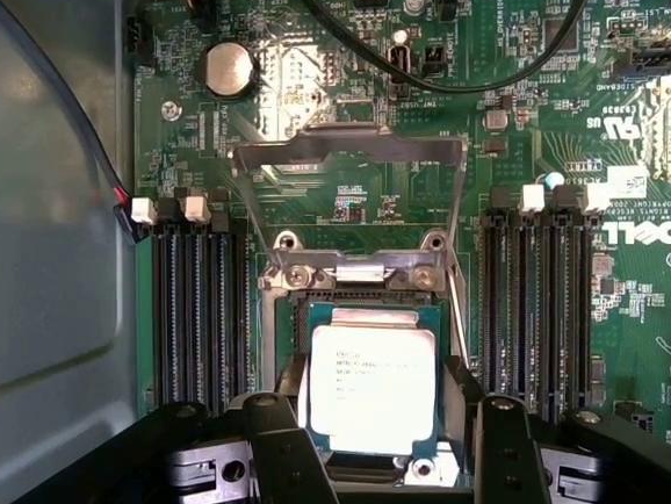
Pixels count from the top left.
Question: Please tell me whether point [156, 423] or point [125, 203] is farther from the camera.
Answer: I'd go with point [125, 203].

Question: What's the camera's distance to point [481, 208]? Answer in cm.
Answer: Approximately 16.6 cm.

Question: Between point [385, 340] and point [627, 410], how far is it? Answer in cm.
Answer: Looks like 9.0 cm.

